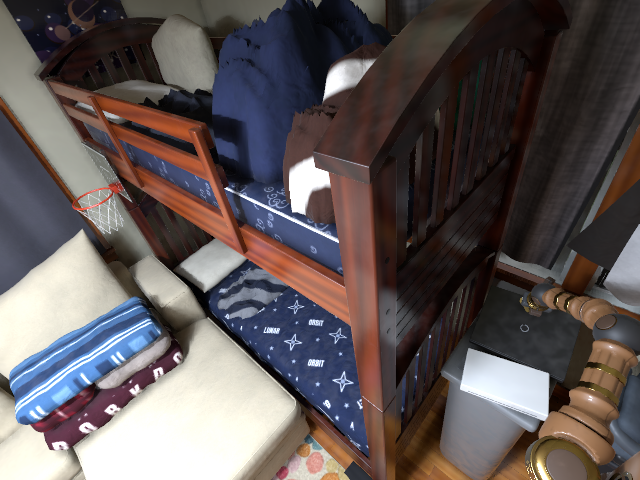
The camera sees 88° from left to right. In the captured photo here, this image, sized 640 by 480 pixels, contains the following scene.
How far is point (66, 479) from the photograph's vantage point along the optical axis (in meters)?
1.570

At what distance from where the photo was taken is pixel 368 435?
1.190 meters

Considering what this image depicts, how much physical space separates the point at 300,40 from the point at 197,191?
57.0cm

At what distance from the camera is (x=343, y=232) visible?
57.8 cm

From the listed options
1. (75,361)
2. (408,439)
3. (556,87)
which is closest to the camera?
(556,87)

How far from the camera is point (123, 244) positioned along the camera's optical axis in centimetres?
225.3

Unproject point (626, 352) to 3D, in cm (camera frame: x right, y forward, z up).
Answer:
(63.0, 67.5, -23.1)

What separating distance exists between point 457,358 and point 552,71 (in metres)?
1.004

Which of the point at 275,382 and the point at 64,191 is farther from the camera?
the point at 64,191

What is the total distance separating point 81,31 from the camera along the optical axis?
1687 millimetres

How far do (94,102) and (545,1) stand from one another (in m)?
1.409

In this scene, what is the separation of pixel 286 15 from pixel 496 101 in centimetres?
55.4

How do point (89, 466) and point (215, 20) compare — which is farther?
point (215, 20)

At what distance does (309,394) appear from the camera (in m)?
1.664

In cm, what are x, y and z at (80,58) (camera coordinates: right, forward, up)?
(-122.1, 167.6, 92.5)

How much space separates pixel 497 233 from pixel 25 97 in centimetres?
231.3

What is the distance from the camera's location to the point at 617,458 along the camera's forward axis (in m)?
1.243

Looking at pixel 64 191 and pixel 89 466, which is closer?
pixel 89 466

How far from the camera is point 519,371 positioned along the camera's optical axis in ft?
3.623

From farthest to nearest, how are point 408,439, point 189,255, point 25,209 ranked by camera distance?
point 189,255 → point 25,209 → point 408,439

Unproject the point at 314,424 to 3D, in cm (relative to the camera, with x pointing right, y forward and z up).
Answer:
(-3.2, 193.0, -108.3)

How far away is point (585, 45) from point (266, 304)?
6.148 ft

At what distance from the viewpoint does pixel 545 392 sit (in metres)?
1.044
